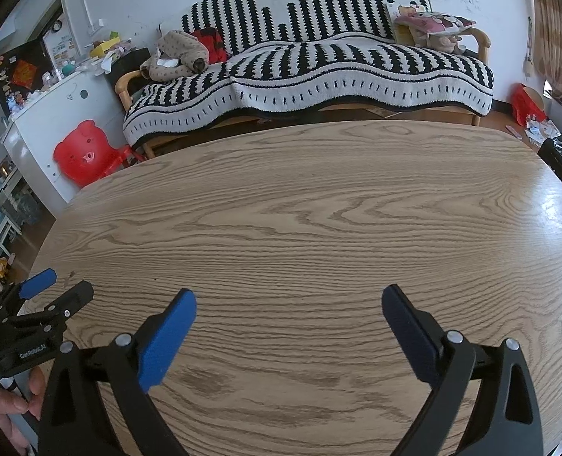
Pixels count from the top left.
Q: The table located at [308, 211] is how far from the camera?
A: The depth is 9.9 inches.
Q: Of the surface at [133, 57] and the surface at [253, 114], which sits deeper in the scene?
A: That's the surface at [133, 57].
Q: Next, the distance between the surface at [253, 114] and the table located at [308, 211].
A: It comes to 26.4 inches.
